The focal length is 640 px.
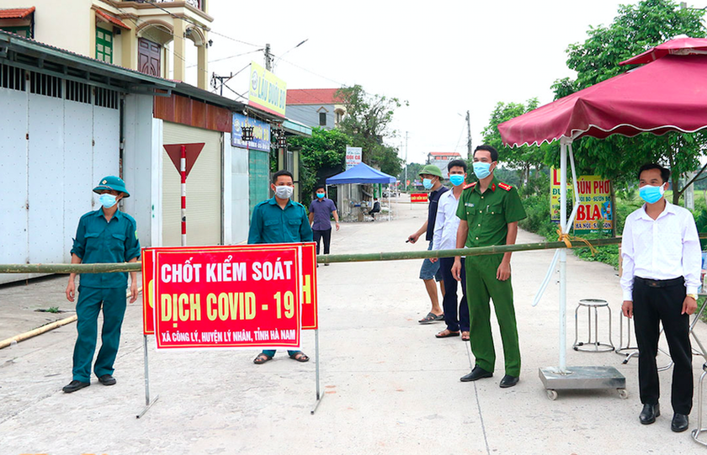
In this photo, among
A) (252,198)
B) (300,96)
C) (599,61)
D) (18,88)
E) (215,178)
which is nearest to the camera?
(18,88)

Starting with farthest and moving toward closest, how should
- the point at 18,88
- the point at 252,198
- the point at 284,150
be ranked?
the point at 284,150 → the point at 252,198 → the point at 18,88

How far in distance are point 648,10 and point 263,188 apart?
1325cm

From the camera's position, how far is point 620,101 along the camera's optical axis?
4492 millimetres

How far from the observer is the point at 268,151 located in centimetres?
2288

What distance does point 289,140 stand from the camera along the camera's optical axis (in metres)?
27.5

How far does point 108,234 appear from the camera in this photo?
5492 millimetres

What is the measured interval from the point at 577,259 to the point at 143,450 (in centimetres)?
1297

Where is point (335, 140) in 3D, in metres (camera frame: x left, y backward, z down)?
(1.03, -36.44, -4.99)

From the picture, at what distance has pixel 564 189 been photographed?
5270mm

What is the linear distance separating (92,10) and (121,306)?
19.2 m

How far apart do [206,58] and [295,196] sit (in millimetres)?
6948

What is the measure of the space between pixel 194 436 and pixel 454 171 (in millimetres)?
4101

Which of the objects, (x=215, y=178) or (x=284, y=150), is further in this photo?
(x=284, y=150)

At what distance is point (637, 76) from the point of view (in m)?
4.93

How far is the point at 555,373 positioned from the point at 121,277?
12.2 ft

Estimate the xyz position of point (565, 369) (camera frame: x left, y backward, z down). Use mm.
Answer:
(-1694, -5113, 1138)

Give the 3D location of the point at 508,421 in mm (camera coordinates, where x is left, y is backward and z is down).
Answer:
(-1102, -4535, 1380)

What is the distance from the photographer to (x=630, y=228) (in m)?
4.58

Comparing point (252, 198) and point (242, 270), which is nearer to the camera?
point (242, 270)

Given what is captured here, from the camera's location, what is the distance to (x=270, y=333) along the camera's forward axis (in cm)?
488

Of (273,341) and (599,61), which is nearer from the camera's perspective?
(273,341)

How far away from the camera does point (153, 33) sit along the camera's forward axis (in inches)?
1006
